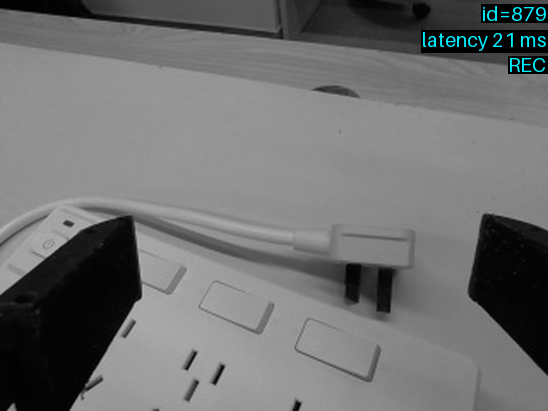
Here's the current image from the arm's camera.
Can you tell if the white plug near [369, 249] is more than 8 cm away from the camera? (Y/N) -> Y
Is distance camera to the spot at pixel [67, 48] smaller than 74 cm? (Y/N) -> Y
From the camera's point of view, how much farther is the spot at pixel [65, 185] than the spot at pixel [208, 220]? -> Looks like 5.4 cm.
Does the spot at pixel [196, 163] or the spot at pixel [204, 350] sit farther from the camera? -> The spot at pixel [196, 163], I'd say.
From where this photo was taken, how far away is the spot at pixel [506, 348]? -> The spot at pixel [506, 348] sits about 15.7 cm away.
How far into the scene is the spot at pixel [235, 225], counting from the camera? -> The camera is 18.5 cm from the spot at pixel [235, 225].
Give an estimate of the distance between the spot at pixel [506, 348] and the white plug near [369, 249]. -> Roughly 7.3 cm.
